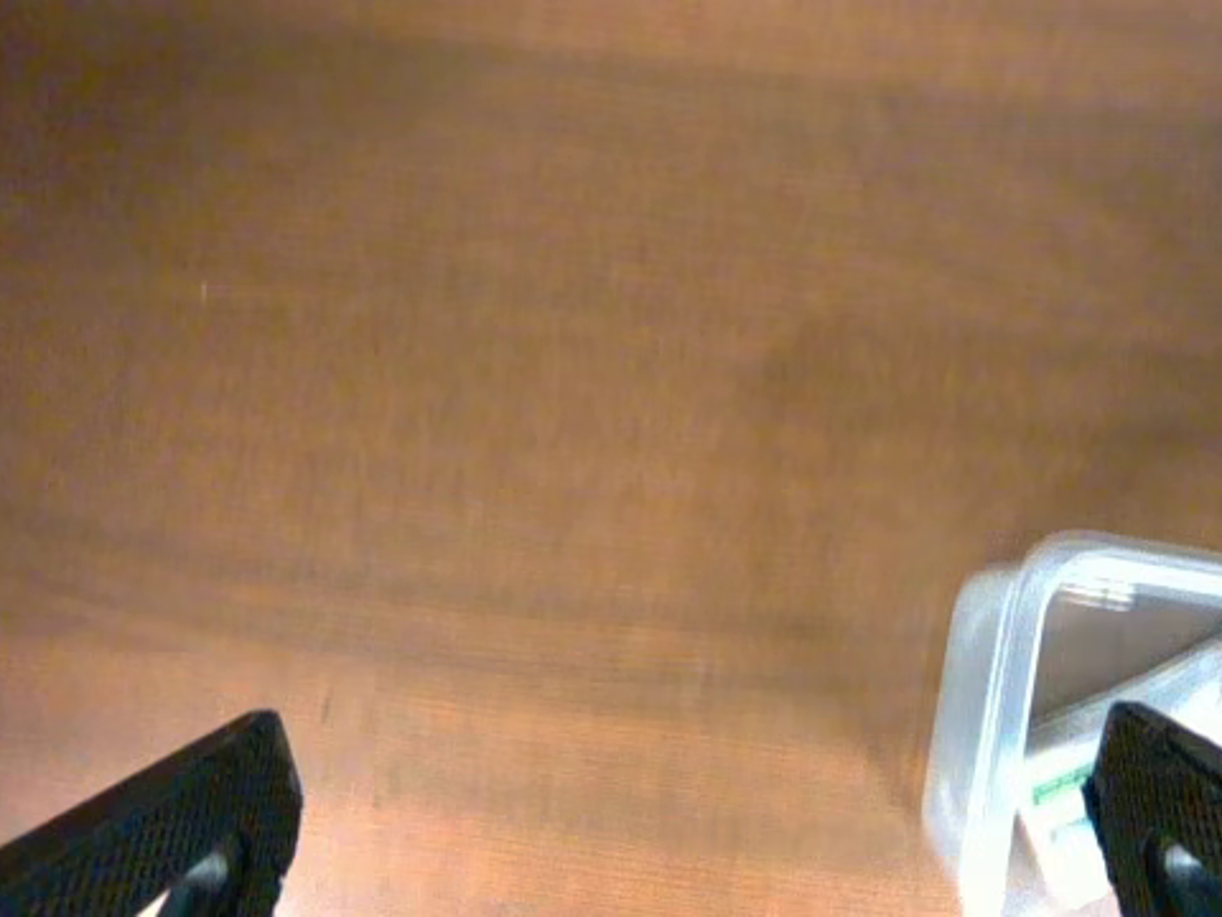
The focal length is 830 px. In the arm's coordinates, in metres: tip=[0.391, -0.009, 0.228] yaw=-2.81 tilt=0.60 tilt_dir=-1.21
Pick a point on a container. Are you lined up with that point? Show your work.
Container: at (1075, 620)
Going straight down, the gripper lands at: (707, 629)
Error right in the image: about 0.147 m
Error up in the image: about 0.006 m
Image right, in the arm's axes = (cos(yaw), sin(yaw)) = (cos(-2.81), sin(-2.81)) = (-0.946, -0.326)
Image up, in the arm's axes = (-sin(yaw), cos(yaw)) = (0.326, -0.946)
Move = error right * image right + error up * image up = 0.147 * (-0.946, -0.326) + 0.006 * (0.326, -0.946) = (-0.137, -0.054) m
Target = tip + move = (0.391, -0.009) + (-0.137, -0.054) = (0.254, -0.063) m
Distance to move = sqrt((-0.137)^2 + (-0.054)^2) = 0.147 m
Lined up (within 0.02 m)? 0.147 >= 0.02, so no
